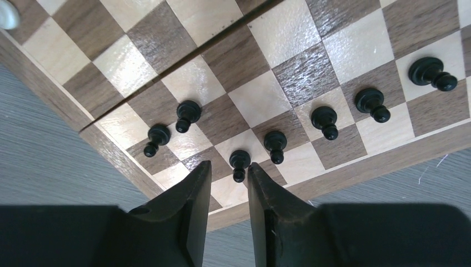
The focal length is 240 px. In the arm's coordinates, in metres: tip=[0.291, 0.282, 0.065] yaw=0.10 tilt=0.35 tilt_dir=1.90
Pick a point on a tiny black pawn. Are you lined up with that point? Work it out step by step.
Tiny black pawn: at (189, 109)
Where the gripper would land: (231, 143)
Gap right in the image ≈ -0.026 m
Gap up in the image ≈ 0.030 m
Image right, in the arm's axes = (cos(yaw), sin(yaw)) = (cos(0.10), sin(0.10)) = (0.995, 0.100)
Image up, in the arm's axes = (-sin(yaw), cos(yaw)) = (-0.100, 0.995)
Move = gap right · image right + gap up · image up = -0.026 · (0.995, 0.100) + 0.030 · (-0.100, 0.995) = (-0.029, 0.027) m
Target = tip + move = (0.291, 0.282) + (-0.029, 0.027) = (0.262, 0.309) m
Length of the move = √((-0.029)² + 0.027²) = 0.040 m
Lined up (within 0.02 m)? 0.040 ≥ 0.02, so no
